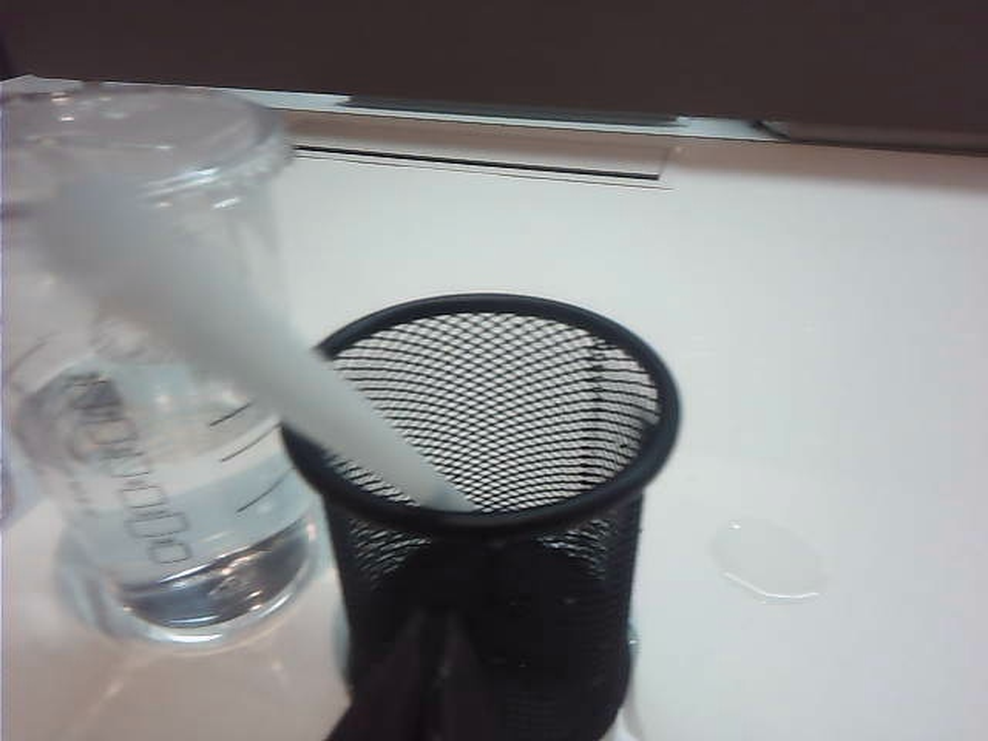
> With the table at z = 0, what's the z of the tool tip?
Around 105 mm.
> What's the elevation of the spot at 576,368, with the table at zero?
Around 85 mm.
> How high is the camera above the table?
Around 189 mm.
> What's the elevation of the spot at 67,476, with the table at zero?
Around 73 mm.
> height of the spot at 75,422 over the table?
Around 91 mm.
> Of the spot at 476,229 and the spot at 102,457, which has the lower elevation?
The spot at 476,229.
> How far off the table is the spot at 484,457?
Around 47 mm.
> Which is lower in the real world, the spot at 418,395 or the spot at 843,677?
The spot at 843,677.
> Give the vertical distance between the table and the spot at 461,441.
Around 52 mm.
